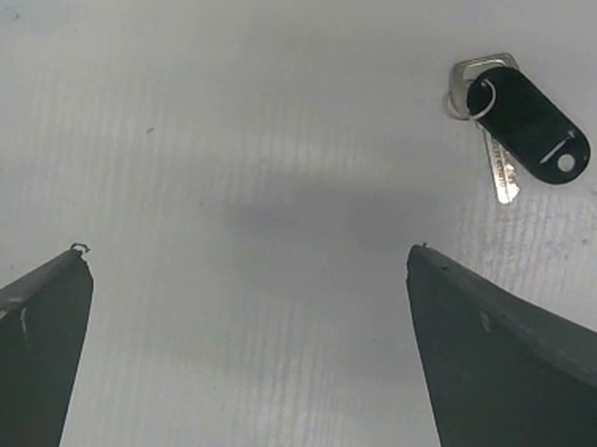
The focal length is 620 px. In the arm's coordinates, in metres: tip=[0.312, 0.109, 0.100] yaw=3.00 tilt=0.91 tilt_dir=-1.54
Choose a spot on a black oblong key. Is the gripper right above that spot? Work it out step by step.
Black oblong key: pixel (545, 141)
Where the gripper would land: (302, 237)
Offset right in the picture ≈ 0.085 m
Offset up in the picture ≈ 0.033 m
Picture right, in the arm's axes = (cos(yaw), sin(yaw)) = (cos(3.00), sin(3.00)) = (-0.990, 0.141)
Picture up, in the arm's axes = (-sin(yaw), cos(yaw)) = (-0.141, -0.990)
Move = offset right × picture right + offset up × picture up = 0.085 × (-0.990, 0.141) + 0.033 × (-0.141, -0.990) = (-0.089, -0.021) m
New position = tip + move = (0.312, 0.109) + (-0.089, -0.021) = (0.223, 0.088) m
Length of the move = √((-0.089)² + (-0.021)²) = 0.091 m
Lined up (within 0.02 m)? 0.091 ≥ 0.02, so no
